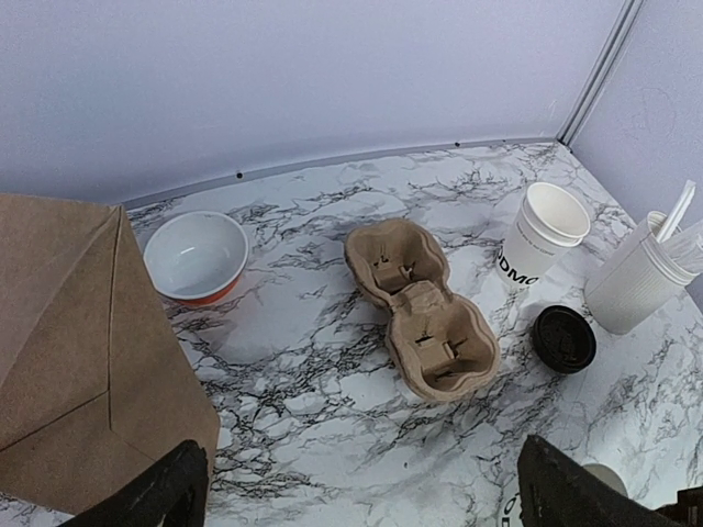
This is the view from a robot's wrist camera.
(1) Depth of the red-and-white bowl at 199,256 from the viewer (inches)? Format: JSON
Solution: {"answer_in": 15.8}
(2) the depth at point 655,283 (inches)? Format: JSON
Solution: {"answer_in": 14.2}
(3) Say how far the brown paper bag at 77,363 is from the red-and-white bowl at 199,256. Use inches. Format: JSON
Solution: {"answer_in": 12.0}
(4) Find the distance between the brown two-cup cardboard carrier at 423,309 and the camera. Use inches. Format: JSON
Solution: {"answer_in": 14.4}
(5) Can you tell how far point 363,230 is from the camera (inches)? Format: JSON
Solution: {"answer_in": 16.4}
